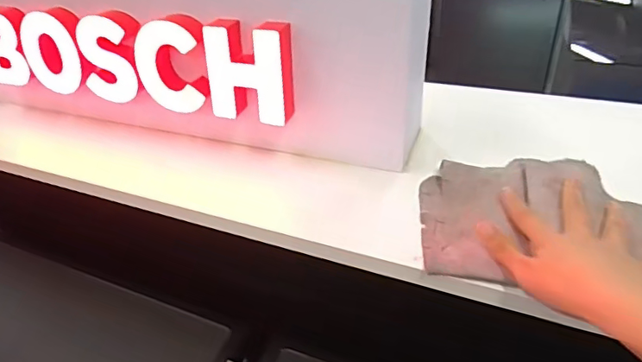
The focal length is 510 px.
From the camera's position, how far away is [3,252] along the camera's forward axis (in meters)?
0.72

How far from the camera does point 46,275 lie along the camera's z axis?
760mm

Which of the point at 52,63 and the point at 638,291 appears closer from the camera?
the point at 638,291

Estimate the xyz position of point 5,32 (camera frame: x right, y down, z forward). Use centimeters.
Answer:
(-40.4, -19.0, 58.5)

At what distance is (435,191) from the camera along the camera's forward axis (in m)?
0.50

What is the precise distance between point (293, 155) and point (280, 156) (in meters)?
0.01

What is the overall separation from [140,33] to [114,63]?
64 millimetres

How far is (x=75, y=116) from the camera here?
0.64m

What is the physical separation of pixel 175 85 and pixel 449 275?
33.2 centimetres

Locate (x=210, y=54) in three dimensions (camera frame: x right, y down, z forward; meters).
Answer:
(-0.113, -0.129, 0.496)

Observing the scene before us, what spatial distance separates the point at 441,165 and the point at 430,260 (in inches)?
5.29

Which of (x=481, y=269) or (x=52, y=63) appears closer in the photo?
(x=481, y=269)

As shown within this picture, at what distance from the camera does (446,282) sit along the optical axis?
1.370ft

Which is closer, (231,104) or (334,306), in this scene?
(231,104)

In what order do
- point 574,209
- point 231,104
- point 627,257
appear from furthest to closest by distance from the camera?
point 231,104 → point 574,209 → point 627,257

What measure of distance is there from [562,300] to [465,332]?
8.04 inches

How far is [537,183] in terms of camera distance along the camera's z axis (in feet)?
1.57

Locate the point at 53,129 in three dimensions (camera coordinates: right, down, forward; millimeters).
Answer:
(-386, -74, 680)

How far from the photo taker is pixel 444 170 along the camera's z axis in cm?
52.5

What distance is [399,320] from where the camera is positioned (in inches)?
23.07

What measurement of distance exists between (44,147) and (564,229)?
0.65 meters

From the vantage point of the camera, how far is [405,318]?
0.58m

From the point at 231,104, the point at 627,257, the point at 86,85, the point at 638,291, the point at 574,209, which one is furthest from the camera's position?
the point at 86,85
